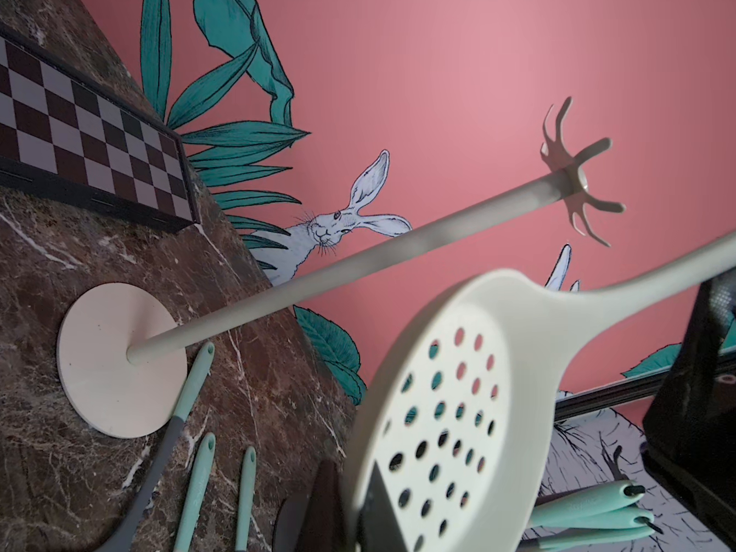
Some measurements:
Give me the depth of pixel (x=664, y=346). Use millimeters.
897 millimeters.
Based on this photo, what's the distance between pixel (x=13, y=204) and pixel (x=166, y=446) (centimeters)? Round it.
My estimate is 23 centimeters.
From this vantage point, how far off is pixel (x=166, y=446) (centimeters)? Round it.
Depth: 33 centimeters.
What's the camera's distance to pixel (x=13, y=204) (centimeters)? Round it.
About 29 centimeters from the camera.
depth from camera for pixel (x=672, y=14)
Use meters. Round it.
Its depth is about 0.54 meters.
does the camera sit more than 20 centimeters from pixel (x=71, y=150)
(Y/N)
Y
